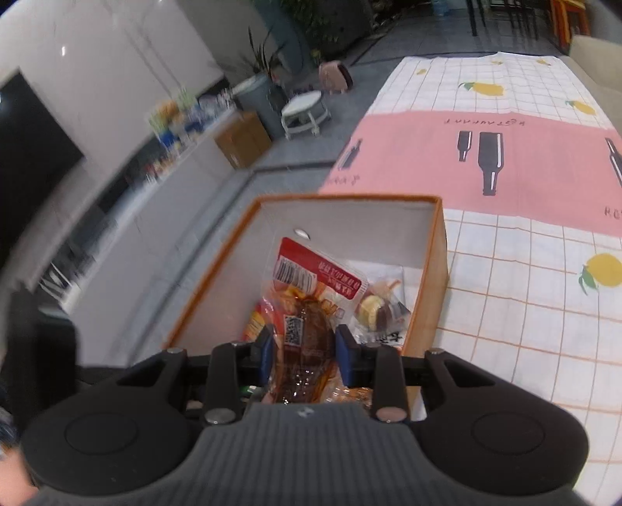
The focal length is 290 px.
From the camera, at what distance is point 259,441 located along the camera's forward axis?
1.87 inches

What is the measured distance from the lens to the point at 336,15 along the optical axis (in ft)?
7.362

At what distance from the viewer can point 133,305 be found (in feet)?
4.222

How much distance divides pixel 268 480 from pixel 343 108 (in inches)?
75.15

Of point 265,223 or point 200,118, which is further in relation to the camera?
point 200,118

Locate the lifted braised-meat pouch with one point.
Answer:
(307, 331)

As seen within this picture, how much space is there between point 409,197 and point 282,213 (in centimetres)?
15.2

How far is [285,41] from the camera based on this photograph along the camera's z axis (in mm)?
2192

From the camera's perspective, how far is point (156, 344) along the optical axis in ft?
3.550

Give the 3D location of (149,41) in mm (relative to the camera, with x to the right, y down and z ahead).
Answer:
(-980, -1381, 1221)

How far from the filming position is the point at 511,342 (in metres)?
0.233

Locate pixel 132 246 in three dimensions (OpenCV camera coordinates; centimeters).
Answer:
(-85.6, -7.7, 125.2)

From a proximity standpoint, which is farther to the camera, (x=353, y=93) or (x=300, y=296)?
(x=353, y=93)

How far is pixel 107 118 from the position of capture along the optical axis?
1.193 m

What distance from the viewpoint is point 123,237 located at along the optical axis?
1205mm

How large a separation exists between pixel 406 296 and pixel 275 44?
2744 mm

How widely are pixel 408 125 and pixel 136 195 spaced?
1459mm

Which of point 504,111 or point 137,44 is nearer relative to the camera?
point 504,111
